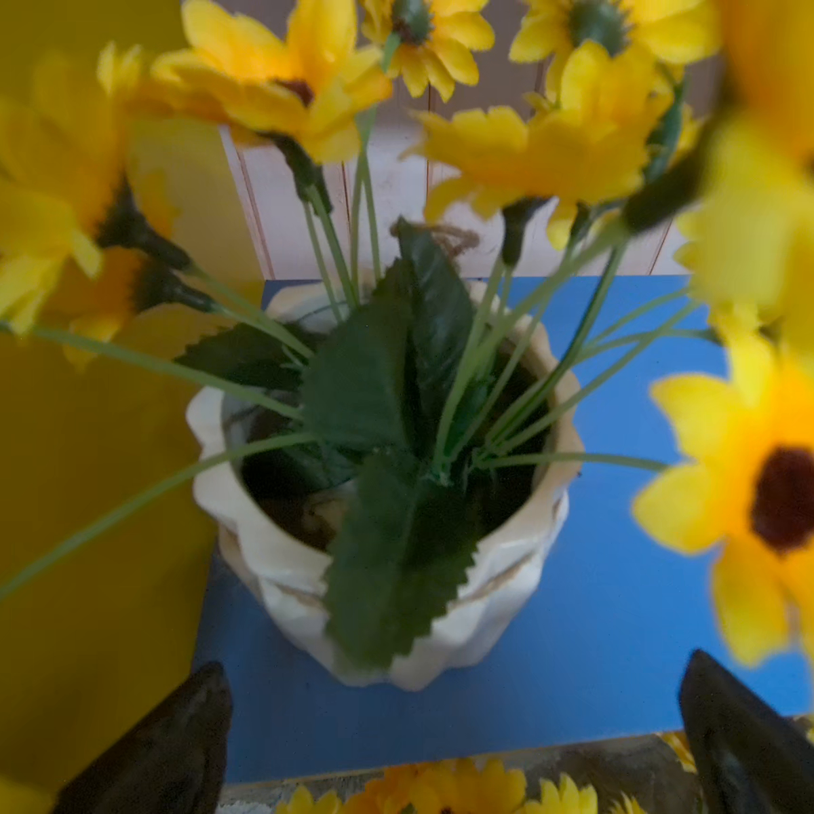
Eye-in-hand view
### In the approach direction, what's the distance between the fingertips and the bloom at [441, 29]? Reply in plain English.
8.6 centimeters in the pointing direction.

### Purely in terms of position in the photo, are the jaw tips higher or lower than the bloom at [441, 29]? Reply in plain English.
The jaw tips are lower in the photo.

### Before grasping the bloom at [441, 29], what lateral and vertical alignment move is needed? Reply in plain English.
Shift 0.4 centimeters left and 11.9 centimeters up.

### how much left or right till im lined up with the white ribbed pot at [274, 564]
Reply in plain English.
Looks like 3.2 centimeters left.

